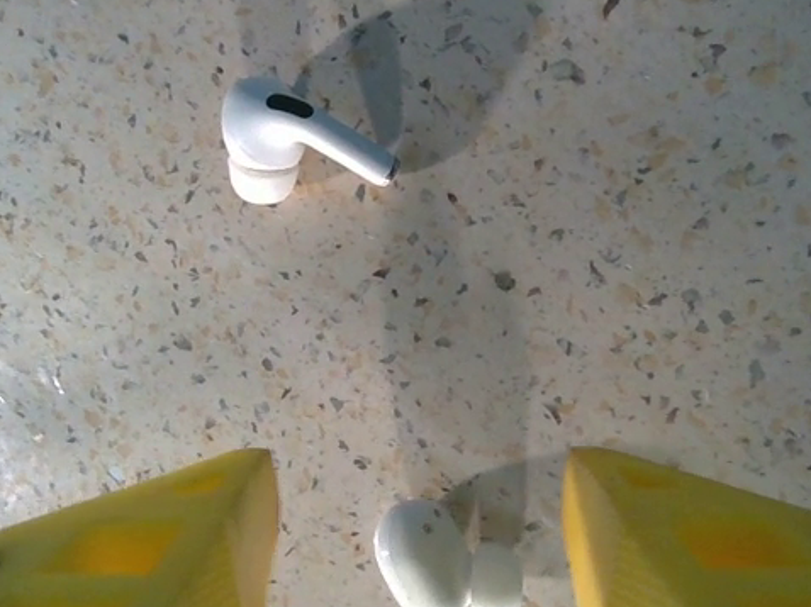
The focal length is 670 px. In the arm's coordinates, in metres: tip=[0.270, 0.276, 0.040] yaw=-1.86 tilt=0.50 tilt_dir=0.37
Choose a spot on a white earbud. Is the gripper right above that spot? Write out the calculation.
White earbud: pixel (268, 126)
Where the gripper would land: (469, 414)
Error right in the picture ≈ -0.030 m
Error up in the picture ≈ 0.052 m
Picture right, in the arm's axes = (cos(yaw), sin(yaw)) = (cos(-1.86), sin(-1.86)) = (-0.285, -0.958)
Picture up, in the arm's axes = (-sin(yaw), cos(yaw)) = (0.958, -0.285)
Move = error right × picture right + error up × picture up = -0.030 × (-0.285, -0.958) + 0.052 × (0.958, -0.285) = (0.058, 0.014) m
Target = tip + move = (0.270, 0.276) + (0.058, 0.014) = (0.328, 0.290) m
Length of the move = √(0.058² + 0.014²) = 0.060 m
Lined up (within 0.02 m)? 0.060 ≥ 0.02, so no
